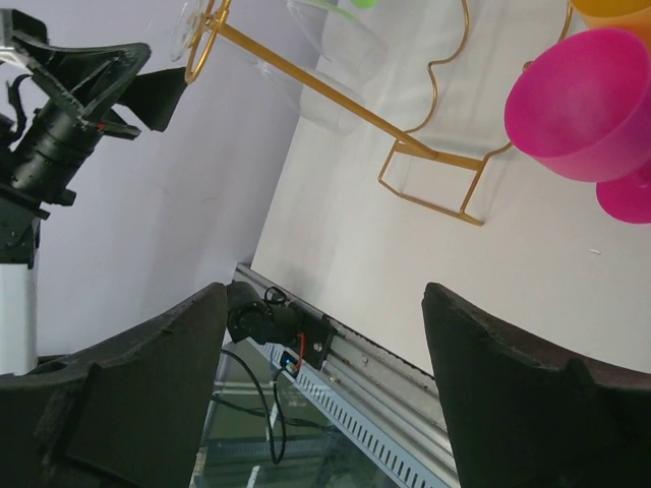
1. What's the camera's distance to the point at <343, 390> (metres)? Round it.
Around 0.56 m.
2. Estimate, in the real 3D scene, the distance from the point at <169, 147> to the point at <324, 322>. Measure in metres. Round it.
About 0.49 m apart.
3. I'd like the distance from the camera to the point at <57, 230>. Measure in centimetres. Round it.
About 74 cm.
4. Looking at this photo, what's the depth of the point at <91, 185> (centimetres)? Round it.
75 cm or so.
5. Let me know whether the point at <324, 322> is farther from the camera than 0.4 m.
Yes.
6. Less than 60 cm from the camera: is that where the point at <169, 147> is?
No.
